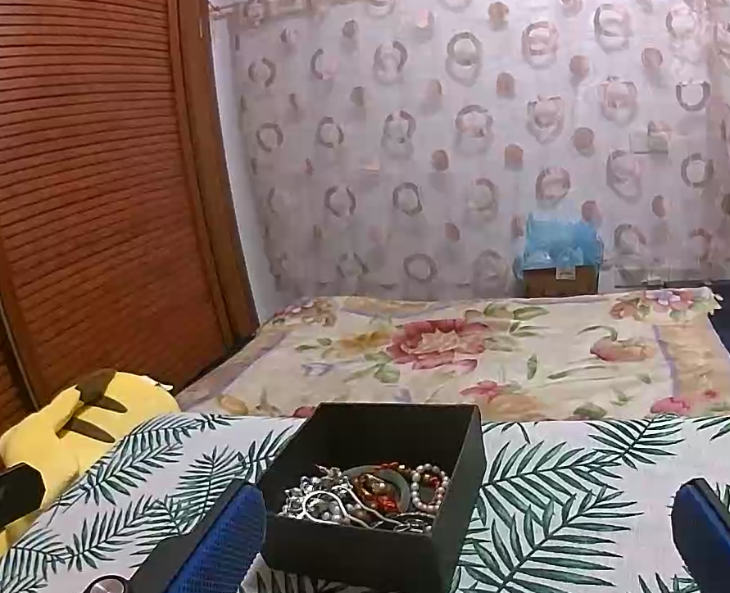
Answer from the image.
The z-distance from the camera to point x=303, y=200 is 2.38 m.
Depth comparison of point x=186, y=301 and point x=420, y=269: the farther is point x=420, y=269.
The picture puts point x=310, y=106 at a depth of 2.23 m.
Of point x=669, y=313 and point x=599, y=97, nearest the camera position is point x=669, y=313.
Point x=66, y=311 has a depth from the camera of 0.97 m.
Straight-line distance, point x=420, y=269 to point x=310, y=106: 0.92 m.
